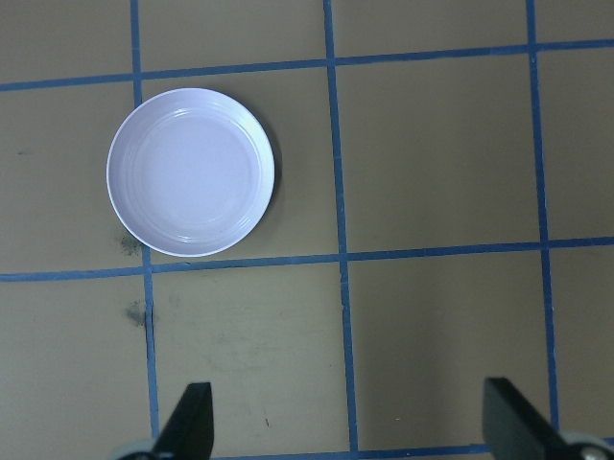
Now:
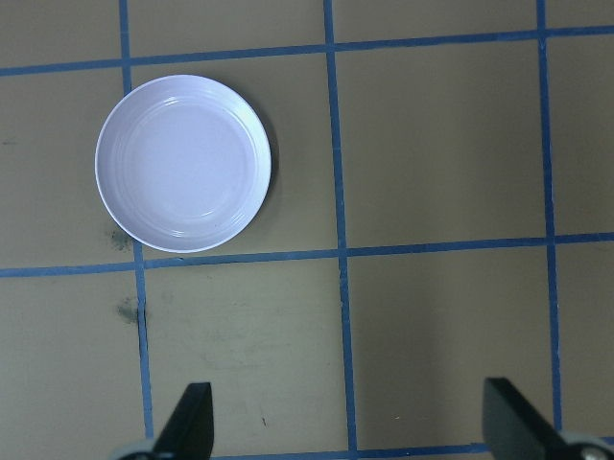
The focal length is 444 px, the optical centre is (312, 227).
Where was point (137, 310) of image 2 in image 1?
[145, 314]
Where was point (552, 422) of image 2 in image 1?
[550, 422]
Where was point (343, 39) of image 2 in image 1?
[343, 54]
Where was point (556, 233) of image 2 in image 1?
[550, 238]
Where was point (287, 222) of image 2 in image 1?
[289, 228]
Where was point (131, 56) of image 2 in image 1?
[142, 70]
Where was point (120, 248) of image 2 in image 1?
[129, 253]
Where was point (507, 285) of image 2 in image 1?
[502, 288]
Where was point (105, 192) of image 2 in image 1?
[115, 199]
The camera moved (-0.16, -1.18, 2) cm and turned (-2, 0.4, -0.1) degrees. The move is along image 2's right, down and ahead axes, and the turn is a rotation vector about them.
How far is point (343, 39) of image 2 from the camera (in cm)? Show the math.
In image 1: (343, 54)
Lens distortion: small
With the camera's turn undone = (343, 54) rotated by (2, -0.4, 0.1) degrees = (341, 36)
Parallax in y = 36 − 39 = -3 px, too small to triangulate
Depth by eye ≈ 51.5 cm
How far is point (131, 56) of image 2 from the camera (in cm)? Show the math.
In image 1: (142, 70)
Lens distortion: small
With the camera's turn undone = (142, 70) rotated by (2, -0.4, 0.1) degrees = (136, 52)
Parallax in x = 136 − 131 = 5 px, too small to triangulate
Depth by eye ≈ 52.1 cm
